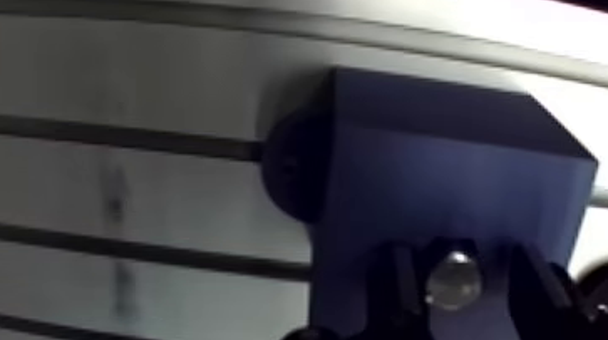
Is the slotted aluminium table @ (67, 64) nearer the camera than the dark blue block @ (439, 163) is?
No

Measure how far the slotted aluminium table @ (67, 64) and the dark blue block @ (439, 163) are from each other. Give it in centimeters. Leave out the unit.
14.8

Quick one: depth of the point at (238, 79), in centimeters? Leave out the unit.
23.4

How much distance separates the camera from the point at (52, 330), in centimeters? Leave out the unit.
28.5

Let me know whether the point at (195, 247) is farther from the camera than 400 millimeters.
No

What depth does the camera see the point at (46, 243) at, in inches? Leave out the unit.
10.5

